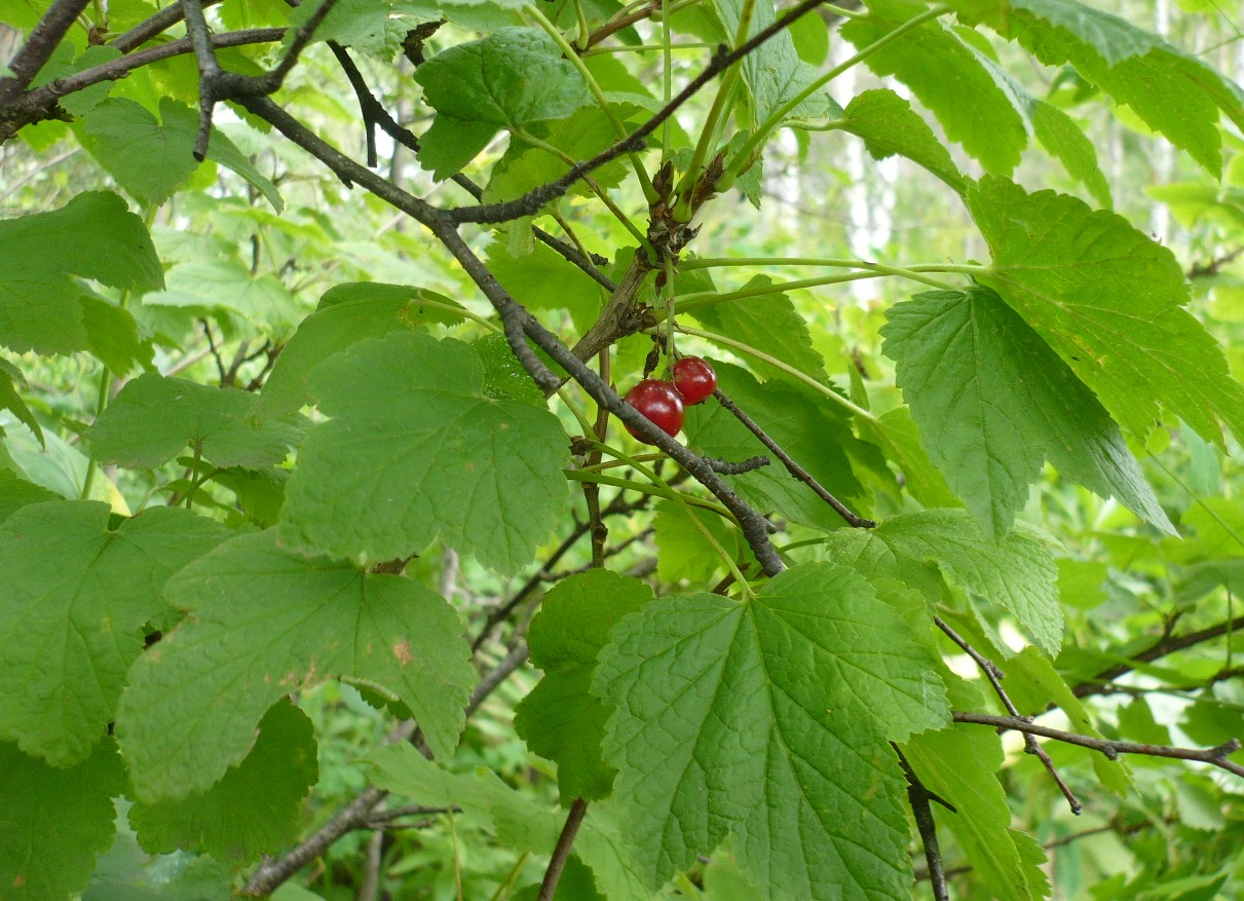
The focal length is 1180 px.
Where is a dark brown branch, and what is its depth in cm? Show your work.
Location: (1013, 711)
Edge pixels: (938, 616), (1080, 813)
Apparent size = √((1080 − 938)² + (813 − 616)²) = 243 px
Physical size ≈ 3.9 cm
Depth = focal length × physical size / apparent size = 1180 × 3.9 / 243 = 18.9 cm
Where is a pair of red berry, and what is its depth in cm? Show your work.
Location: (672, 395)
Edge pixels: (626, 428), (712, 367)
Apparent size = √((712 − 626)² + (428 − 367)²) = 105 px
Physical size ≈ 1.7 cm
Depth = focal length × physical size / apparent size = 1180 × 1.7 / 105 = 19.1 cm
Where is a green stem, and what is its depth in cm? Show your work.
Location: (842, 264)
Edge pixels: (678, 264), (986, 271)
Apparent size = √((986 − 678)² + (271 − 264)²) = 308 px
Physical size ≈ 5.0 cm
Depth = focal length × physical size / apparent size = 1180 × 5.0 / 308 = 19.2 cm
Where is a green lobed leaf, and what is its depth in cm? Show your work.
Location: (278, 655)
Edge pixels: (122, 701), (453, 611)
Apparent size = √((453 − 122)² + (701 − 611)²) = 343 px
Physical size ≈ 4.8 cm
Depth = focal length × physical size / apparent size = 1180 × 4.8 / 343 = 16.5 cm
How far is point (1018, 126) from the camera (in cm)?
23.5
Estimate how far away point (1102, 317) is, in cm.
18.4
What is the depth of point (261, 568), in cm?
17.0
